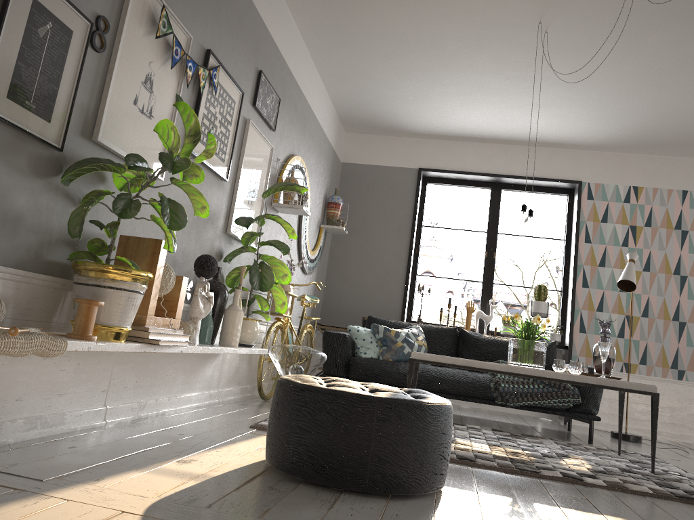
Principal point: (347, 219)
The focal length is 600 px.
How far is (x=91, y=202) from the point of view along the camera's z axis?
224 cm

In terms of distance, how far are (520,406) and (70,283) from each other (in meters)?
3.66

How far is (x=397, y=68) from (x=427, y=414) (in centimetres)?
391

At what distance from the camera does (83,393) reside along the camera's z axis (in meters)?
2.55

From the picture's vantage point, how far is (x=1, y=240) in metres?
2.01

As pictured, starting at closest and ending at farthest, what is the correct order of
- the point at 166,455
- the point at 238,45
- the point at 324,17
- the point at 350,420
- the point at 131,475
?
the point at 131,475, the point at 350,420, the point at 166,455, the point at 238,45, the point at 324,17

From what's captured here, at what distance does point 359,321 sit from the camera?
6.80 m

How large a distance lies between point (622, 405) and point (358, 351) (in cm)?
211

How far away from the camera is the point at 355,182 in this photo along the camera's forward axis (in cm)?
718

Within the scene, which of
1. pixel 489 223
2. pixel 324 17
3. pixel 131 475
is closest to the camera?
pixel 131 475

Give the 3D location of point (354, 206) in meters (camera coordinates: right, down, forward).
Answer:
(0.08, -0.14, 7.11)

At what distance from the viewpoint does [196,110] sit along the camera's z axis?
3.29m

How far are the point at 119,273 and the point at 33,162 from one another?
492 mm

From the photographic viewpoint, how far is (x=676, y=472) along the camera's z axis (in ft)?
11.5

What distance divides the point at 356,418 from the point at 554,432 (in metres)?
3.73

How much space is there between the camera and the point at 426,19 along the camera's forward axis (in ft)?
15.1

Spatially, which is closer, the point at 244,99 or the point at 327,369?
the point at 244,99

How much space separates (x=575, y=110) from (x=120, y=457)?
16.9 feet

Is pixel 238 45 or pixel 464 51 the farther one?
pixel 464 51

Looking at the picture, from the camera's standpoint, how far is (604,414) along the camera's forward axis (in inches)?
243

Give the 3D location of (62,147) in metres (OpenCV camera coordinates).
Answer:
(-1.06, -0.27, 2.22)

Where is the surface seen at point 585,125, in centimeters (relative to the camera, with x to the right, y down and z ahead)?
(245, -96, 614)
